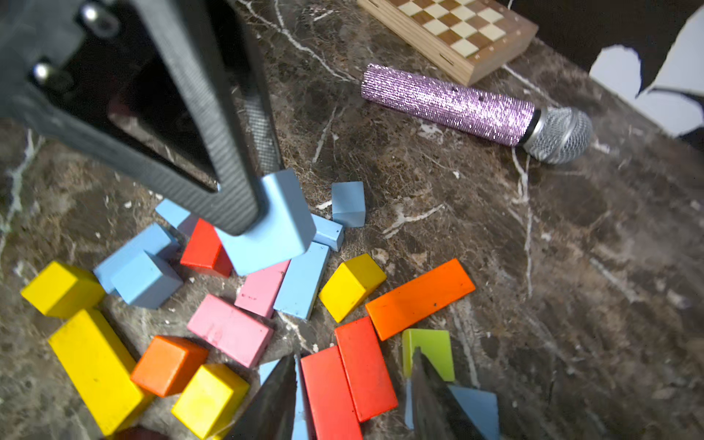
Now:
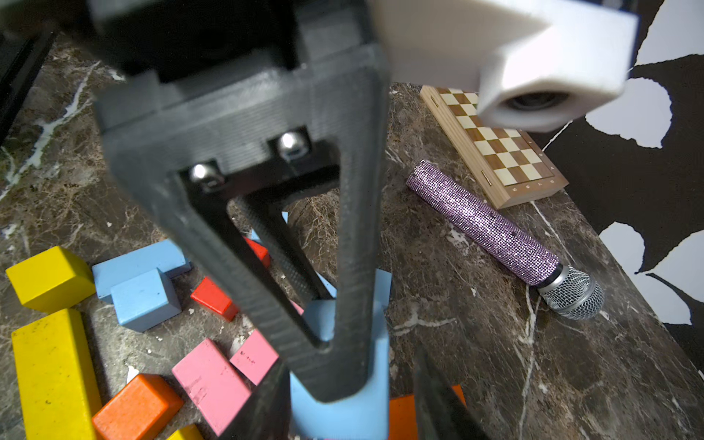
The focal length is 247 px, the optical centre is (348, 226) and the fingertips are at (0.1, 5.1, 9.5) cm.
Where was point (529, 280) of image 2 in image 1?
[510, 140]
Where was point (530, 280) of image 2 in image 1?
[511, 139]
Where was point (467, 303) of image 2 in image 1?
[451, 186]
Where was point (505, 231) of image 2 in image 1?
[471, 100]
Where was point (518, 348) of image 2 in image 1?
[513, 210]
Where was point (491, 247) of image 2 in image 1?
[462, 123]
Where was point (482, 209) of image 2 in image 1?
[442, 88]
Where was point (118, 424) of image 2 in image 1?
[152, 375]
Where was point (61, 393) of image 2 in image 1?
[104, 371]
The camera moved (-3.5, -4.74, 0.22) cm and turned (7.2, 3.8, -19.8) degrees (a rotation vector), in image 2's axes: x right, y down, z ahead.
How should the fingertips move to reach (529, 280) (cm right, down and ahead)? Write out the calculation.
Match in image 1: (510, 140)
Lens distortion: small, but non-square pixels can throw off triangulation
Depth by eye: about 27.5 cm
Right of the camera: about 20.2 cm
Down from the camera: about 5.7 cm
From the fingertips = (right, down, depth) - fingertips = (20.2, 5.7, 27.5) - (0.1, 5.1, 9.5) = (20.1, 0.6, 18.0) cm
Would the fingertips close on that exact spot? no
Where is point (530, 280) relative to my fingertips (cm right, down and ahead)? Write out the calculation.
Match in image 1: (511, 139)
Lens distortion: small, but non-square pixels can throw off triangulation
Depth by eye: about 27.4 cm
Right of the camera: about 20.3 cm
Down from the camera: about 5.6 cm
From the fingertips = (right, down, depth) - fingertips = (20.3, 5.6, 27.4) - (0.1, 5.1, 9.5) = (20.2, 0.5, 17.9) cm
Would the fingertips close on that exact spot? no
